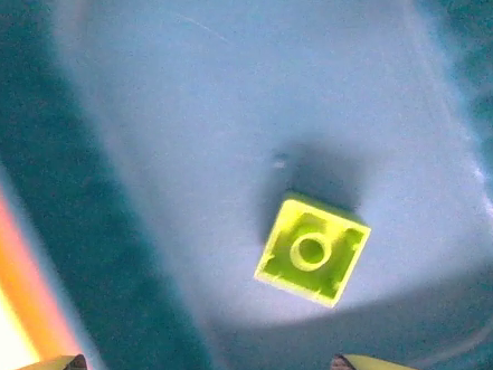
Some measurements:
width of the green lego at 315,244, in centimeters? 3.2 cm
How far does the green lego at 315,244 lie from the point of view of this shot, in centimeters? 16.7 cm
